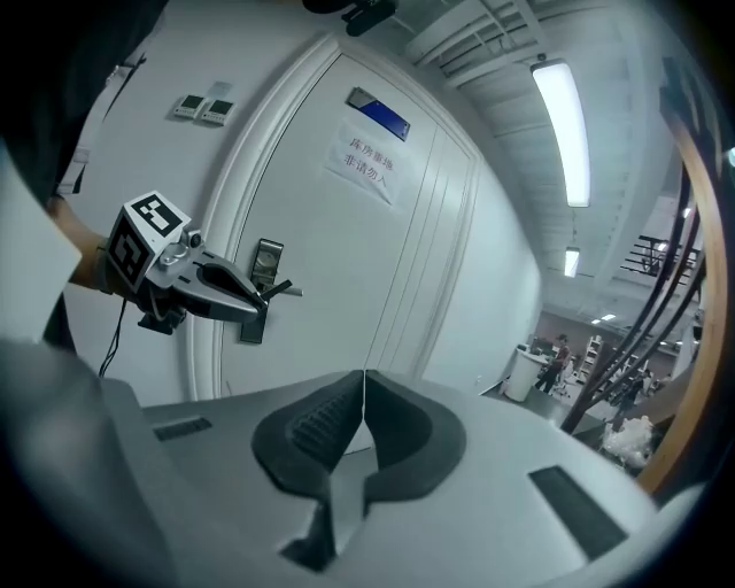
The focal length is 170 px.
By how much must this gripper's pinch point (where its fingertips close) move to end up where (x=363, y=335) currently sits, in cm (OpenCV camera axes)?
(-1.5, 13.8, 61.8)

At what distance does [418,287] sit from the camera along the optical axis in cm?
82.6

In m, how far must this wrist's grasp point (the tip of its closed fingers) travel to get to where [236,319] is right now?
0.167

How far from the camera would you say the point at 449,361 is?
1.164 meters

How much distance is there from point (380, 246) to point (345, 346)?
1.411 feet

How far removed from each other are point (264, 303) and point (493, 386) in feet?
11.165

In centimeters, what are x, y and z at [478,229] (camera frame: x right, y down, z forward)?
(73.0, -41.4, 100.7)

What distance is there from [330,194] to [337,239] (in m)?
0.155

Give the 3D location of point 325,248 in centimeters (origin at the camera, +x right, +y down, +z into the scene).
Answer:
(-14.7, -14.5, 57.1)

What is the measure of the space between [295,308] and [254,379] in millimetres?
319

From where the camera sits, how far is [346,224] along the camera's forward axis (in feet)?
1.921

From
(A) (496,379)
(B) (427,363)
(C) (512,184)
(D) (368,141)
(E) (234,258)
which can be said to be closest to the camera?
(E) (234,258)

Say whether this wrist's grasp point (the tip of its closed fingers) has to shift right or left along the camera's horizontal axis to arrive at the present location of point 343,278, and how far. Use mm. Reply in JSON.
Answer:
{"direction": "left", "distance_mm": 84}

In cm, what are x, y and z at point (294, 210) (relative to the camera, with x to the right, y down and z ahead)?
(-23.2, -25.2, 49.1)

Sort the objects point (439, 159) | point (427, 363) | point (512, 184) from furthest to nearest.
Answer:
point (512, 184), point (427, 363), point (439, 159)

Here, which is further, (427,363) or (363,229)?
(427,363)

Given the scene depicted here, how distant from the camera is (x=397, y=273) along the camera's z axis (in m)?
0.745

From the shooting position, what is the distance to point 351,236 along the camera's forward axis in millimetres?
605

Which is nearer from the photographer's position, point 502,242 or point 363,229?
point 363,229

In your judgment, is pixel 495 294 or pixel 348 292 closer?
pixel 348 292

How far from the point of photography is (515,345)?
7.685ft

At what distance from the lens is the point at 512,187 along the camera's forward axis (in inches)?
49.60

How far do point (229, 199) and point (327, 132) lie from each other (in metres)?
0.394

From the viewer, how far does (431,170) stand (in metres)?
0.710

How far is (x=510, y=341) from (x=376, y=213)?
9.007ft

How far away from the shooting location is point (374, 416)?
0.091 metres

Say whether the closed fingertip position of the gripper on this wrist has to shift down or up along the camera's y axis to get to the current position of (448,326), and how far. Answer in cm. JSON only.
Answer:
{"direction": "down", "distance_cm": 17.4}
